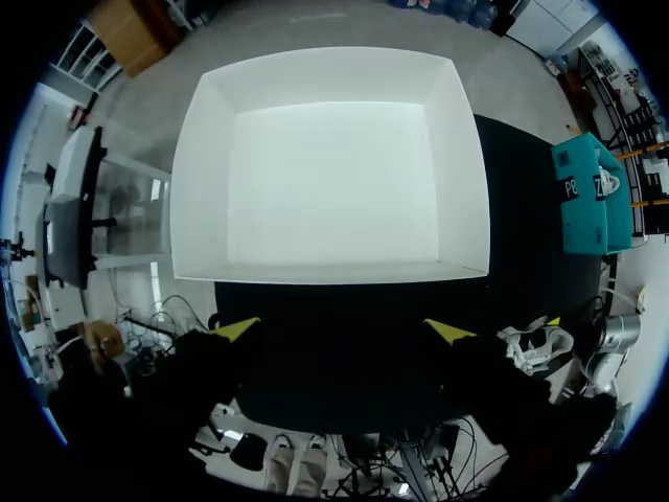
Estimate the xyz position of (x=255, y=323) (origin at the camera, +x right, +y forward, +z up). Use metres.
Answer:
(-0.040, 0.094, -0.037)

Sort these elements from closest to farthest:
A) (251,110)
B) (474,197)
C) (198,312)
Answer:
1. (474,197)
2. (251,110)
3. (198,312)

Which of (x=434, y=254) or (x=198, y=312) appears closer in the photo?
(x=434, y=254)

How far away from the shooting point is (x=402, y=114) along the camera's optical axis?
0.341 m

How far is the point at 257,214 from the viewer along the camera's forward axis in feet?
1.147

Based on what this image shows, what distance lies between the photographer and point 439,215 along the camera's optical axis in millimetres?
340

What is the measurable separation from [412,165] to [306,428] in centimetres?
58.1

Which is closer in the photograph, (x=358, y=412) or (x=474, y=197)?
(x=474, y=197)

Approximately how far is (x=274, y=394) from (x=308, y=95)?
22.81 inches

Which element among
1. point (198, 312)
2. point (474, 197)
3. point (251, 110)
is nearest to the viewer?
point (474, 197)

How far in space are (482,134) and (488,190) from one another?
12.7cm

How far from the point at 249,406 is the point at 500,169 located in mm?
744

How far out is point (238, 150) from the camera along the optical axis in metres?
0.346

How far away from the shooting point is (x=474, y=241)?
0.240 m

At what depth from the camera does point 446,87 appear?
0.238 m

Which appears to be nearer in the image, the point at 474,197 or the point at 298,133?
the point at 474,197

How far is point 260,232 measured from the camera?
0.351 m

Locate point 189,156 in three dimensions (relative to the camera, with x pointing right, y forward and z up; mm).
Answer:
(-206, 233, 123)

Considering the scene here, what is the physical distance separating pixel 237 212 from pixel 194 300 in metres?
1.173

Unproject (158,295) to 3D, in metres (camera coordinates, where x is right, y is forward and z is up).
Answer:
(-1.300, 1.153, -0.355)

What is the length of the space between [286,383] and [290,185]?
36.8 cm

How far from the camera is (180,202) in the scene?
8.82 inches

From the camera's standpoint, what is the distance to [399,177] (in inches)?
13.60
